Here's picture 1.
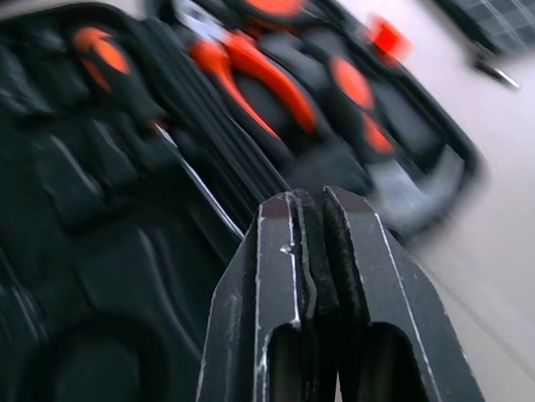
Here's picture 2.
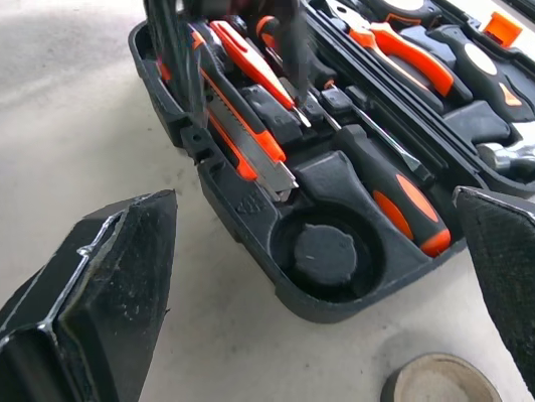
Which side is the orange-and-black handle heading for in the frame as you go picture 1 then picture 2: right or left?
right
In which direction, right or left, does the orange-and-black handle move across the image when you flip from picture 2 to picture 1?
left
